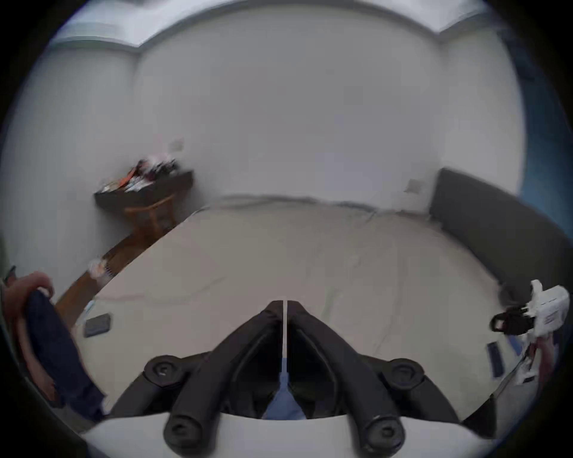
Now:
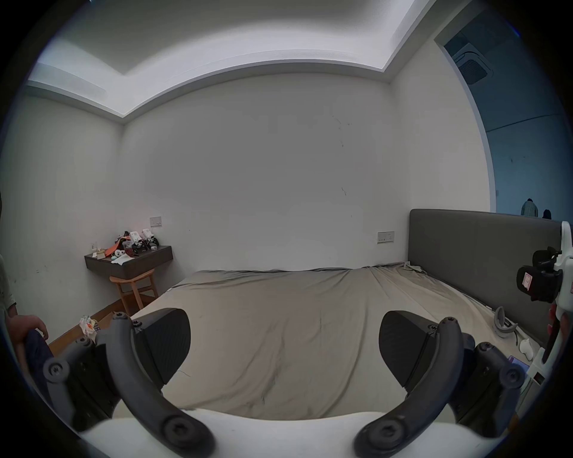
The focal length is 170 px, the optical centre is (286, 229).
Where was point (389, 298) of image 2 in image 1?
[418, 242]
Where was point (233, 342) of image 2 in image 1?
[278, 264]
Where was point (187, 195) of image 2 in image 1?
[214, 115]
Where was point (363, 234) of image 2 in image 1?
[395, 178]
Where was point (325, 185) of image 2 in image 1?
[366, 121]
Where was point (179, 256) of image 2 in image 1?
[201, 179]
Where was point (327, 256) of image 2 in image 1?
[358, 192]
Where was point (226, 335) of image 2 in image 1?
[268, 257]
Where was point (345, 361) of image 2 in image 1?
[392, 289]
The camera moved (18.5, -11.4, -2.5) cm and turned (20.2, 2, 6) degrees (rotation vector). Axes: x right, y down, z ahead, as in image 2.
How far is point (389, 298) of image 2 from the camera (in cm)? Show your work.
Same point in image 1: (418, 242)
Lens distortion: too large to triangulate
Estimated depth ≈ 78.8 cm
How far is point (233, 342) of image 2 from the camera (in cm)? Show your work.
Same point in image 1: (278, 264)
Lens distortion: too large to triangulate
Estimated depth ≈ 56.2 cm
